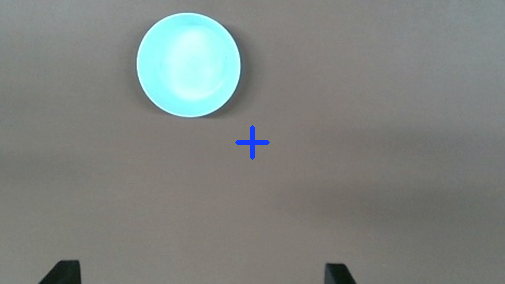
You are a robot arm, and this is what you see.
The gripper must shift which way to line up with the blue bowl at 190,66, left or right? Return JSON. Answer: {"value": "left"}
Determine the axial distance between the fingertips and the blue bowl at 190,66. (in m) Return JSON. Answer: {"value_m": 0.367}
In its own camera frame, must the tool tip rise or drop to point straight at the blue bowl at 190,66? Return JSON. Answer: {"value": "up"}
